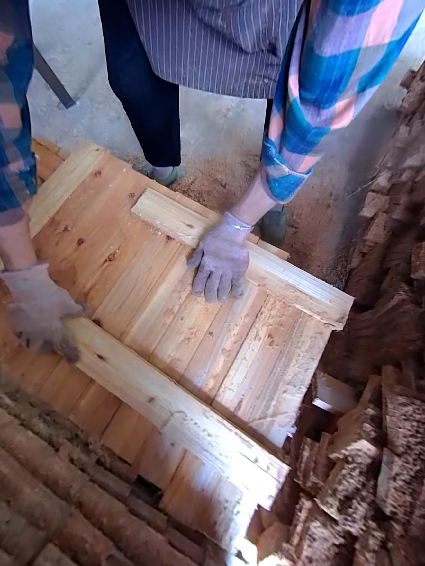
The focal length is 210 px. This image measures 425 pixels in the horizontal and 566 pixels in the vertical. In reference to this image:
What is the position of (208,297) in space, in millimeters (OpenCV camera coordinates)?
(-9, 29, 423)

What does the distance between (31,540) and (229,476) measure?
26.2cm

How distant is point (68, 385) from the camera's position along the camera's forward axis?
40.1 cm

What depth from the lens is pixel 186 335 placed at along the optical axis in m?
0.424

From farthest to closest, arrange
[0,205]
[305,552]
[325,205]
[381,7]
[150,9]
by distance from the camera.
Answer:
[325,205] > [150,9] > [305,552] > [0,205] > [381,7]

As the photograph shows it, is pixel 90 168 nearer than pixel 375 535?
No

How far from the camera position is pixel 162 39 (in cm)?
39.3

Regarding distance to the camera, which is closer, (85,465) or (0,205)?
(0,205)

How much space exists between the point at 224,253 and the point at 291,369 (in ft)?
0.855

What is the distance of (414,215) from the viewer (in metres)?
0.515

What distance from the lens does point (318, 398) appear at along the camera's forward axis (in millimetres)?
410

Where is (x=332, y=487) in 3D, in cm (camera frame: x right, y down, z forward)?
(18.1, 30.9, 31.9)

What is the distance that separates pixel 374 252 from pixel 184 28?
2.137 ft

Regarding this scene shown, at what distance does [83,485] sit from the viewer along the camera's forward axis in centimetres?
31.1

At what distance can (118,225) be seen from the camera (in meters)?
0.478

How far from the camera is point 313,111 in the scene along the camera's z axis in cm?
22.4

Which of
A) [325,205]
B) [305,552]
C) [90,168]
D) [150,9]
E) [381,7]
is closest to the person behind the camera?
[381,7]

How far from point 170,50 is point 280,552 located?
0.892 m

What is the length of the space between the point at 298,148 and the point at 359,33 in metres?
0.094

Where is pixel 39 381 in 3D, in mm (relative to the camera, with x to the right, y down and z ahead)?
(-330, 188, 402)

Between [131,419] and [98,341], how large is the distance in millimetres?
156

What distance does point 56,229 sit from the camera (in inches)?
18.82
